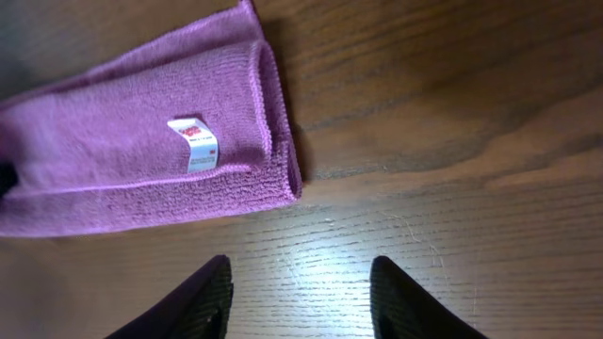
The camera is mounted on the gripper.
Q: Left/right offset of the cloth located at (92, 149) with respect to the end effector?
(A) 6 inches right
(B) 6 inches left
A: B
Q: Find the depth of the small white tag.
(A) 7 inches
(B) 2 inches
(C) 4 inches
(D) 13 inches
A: A
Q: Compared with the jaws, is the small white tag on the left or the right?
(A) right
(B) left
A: B
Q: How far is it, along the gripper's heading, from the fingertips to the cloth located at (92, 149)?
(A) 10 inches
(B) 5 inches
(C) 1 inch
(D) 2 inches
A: B
